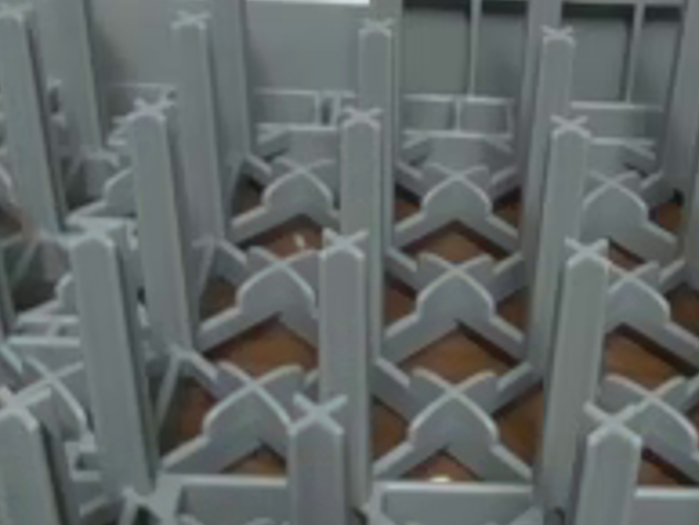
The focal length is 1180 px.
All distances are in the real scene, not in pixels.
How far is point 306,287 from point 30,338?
0.078m

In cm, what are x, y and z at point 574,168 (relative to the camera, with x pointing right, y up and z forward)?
(5.7, 2.4, 29.4)

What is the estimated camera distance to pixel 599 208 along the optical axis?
0.396m

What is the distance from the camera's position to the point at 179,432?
1.062 ft

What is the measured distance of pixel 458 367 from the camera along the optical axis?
0.351 metres

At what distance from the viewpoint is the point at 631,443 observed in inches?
8.09

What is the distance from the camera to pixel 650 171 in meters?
0.426

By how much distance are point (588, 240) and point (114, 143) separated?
172 millimetres

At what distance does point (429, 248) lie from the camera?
1.301ft

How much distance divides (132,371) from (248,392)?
0.047m

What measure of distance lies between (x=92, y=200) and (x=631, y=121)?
20.3cm

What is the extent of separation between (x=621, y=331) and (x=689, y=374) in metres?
0.027

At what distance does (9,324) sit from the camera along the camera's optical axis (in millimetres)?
349

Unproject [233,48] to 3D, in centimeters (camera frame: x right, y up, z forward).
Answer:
(-3.9, 7.4, 40.9)

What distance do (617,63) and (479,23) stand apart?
56 millimetres

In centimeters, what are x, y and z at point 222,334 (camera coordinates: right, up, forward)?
(-3.6, -2.0, 35.4)

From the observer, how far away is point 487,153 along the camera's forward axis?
0.432 meters

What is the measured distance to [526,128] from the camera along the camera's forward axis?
16.25 inches
